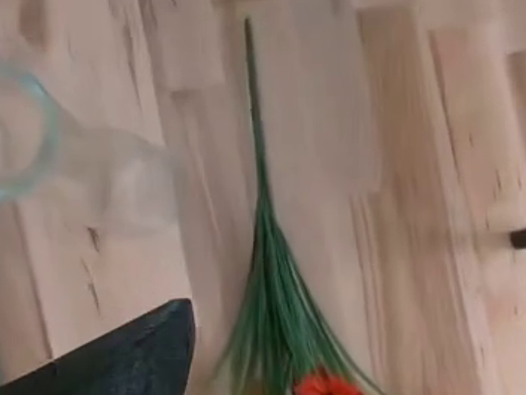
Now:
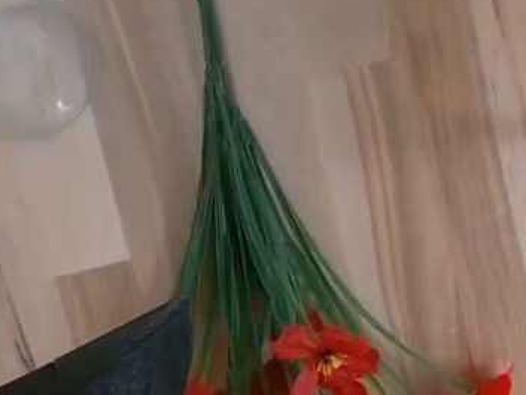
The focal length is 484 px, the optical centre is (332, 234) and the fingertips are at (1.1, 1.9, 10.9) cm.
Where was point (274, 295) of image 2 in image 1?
[296, 354]
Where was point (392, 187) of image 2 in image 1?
[379, 280]
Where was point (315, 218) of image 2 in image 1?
[325, 300]
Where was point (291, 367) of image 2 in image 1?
out of view
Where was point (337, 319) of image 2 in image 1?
[337, 372]
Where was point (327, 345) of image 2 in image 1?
[330, 389]
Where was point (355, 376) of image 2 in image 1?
out of view
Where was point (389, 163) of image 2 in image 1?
[378, 263]
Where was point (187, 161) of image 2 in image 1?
[240, 258]
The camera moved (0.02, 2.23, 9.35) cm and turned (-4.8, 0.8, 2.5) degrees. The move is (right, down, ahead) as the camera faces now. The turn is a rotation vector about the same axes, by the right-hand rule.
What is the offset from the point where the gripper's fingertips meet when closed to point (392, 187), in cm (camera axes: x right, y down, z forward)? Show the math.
In image 1: (379, 280)
Lens distortion: small
Corrected for the turn = (379, 280) rotated by (4.8, -0.8, -2.5) degrees = (373, 237)
Shift in y = 237 - 187 = 50 px
Pixels from centre = 237 - 234 = 3 px
Depth = (focal length · move down - pixels from centre · move ahead) / shift = (484 · 2.23 - 3 · 9.35) / 50 = (1079.32 - 28.05) / 50 = 1051.27 / 50 = 21.0 cm
Right of the camera = (x - centre x) · depth / focal length = (392 - 332) · 21.0 / 484 = 2.6 cm
Down from the camera = (y - centre y) · depth / focal length = (187 - 234) · 21.0 / 484 = -2.0 cm
Offset = (right, down, depth) - fingertips = (2.6, -2.0, 21.0) - (1.1, 1.9, 10.9) = (1.5, -3.9, 10.1) cm
Between the fingers? no
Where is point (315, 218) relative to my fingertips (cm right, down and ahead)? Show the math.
In image 1: (325, 300)
Lens distortion: small
Corrected for the turn = (325, 300) rotated by (4.8, -0.8, -2.5) degrees = (320, 259)
Shift in y = 259 - 218 = 41 px
Pixels from centre = 259 - 234 = 25 px
Depth = (focal length · move down - pixels from centre · move ahead) / shift = (484 · 2.23 - 25 · 9.35) / 41 = (1079.32 - 233.75) / 41 = 845.57 / 41 = 20.6 cm
Right of the camera = (x - centre x) · depth / focal length = (315 - 332) · 20.6 / 484 = -0.7 cm
Down from the camera = (y - centre y) · depth / focal length = (218 - 234) · 20.6 / 484 = -0.7 cm
Offset = (right, down, depth) - fingertips = (-0.7, -0.7, 20.6) - (1.1, 1.9, 10.9) = (-1.8, -2.6, 9.7) cm
Between the fingers? no
